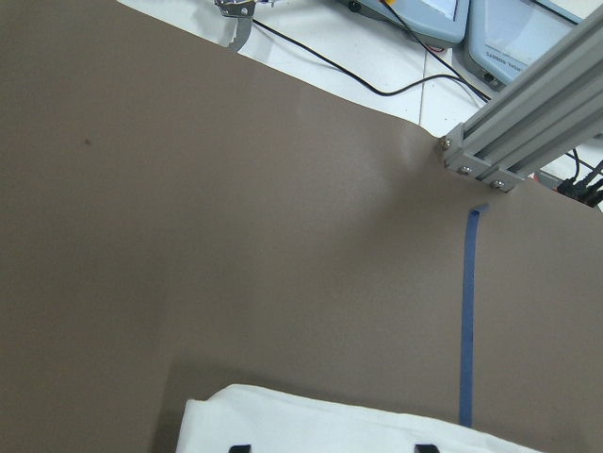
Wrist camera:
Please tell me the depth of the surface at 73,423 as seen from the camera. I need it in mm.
207 millimetres
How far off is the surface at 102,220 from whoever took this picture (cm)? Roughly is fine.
25 centimetres
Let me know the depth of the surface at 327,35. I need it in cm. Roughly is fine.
53 centimetres
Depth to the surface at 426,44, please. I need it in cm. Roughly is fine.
58 centimetres
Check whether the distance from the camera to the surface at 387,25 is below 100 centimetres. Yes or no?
Yes
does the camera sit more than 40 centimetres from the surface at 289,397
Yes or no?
No
